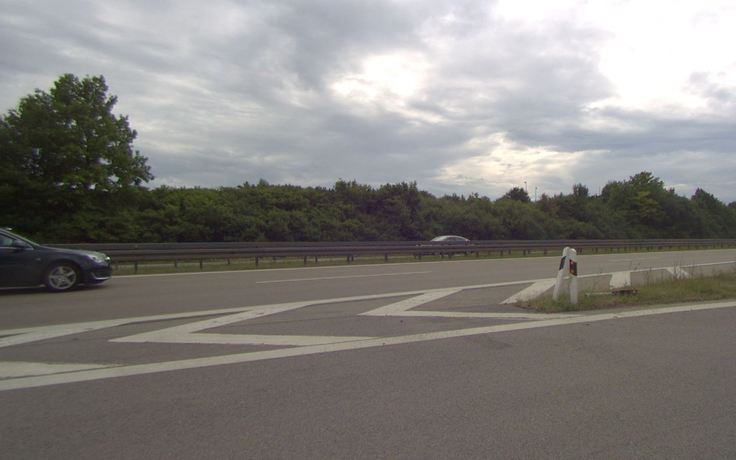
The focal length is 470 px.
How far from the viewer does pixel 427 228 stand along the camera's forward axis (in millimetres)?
45389

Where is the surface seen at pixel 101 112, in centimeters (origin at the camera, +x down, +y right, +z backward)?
(-803, -1884, -3451)

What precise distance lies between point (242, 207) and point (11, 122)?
49.0 feet

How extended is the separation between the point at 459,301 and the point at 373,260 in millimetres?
11133

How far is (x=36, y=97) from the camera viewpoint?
110ft

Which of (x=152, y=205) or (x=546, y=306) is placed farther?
(x=152, y=205)

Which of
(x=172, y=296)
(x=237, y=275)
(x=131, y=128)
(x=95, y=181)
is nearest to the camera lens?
(x=172, y=296)

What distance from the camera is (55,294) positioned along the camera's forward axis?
970 cm

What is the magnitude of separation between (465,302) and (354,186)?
3904 cm

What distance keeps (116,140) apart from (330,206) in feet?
56.3

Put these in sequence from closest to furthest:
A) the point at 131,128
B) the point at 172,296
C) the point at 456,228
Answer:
the point at 172,296, the point at 131,128, the point at 456,228

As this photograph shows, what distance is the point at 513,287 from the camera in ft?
34.7

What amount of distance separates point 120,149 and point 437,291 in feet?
113

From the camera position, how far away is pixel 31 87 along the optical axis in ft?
109

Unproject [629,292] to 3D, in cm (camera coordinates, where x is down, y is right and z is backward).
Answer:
(123, 534, -917)

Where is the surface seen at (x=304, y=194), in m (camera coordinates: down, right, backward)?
(-3.06, -5.73, -42.99)

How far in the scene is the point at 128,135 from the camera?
36693mm

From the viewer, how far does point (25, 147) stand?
2940 centimetres

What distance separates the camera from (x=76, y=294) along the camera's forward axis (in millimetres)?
9597

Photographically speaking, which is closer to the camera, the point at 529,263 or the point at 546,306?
the point at 546,306

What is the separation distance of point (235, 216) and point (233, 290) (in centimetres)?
2622

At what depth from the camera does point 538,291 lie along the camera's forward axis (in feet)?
30.2

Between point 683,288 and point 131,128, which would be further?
point 131,128
